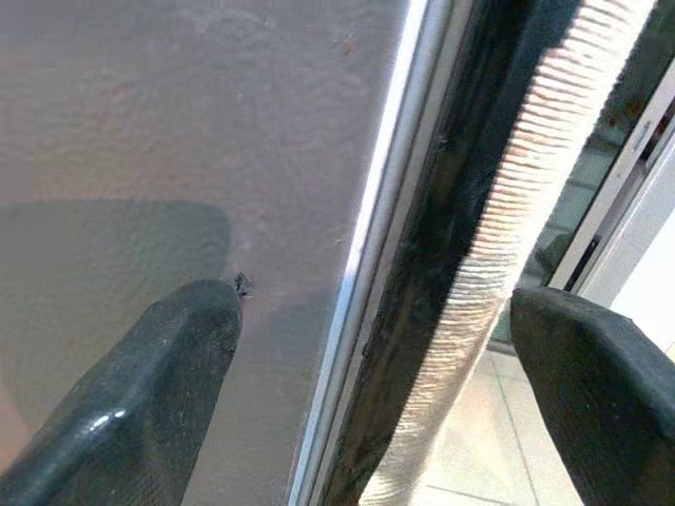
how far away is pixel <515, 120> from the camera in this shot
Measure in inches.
3.0 in.
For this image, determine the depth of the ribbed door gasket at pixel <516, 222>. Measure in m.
0.086 m.
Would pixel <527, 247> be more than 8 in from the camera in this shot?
No.
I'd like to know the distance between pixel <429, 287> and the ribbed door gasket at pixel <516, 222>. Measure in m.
0.022 m.
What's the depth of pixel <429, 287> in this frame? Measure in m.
0.095 m.
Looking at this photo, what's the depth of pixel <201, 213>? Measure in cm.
9.7 cm.
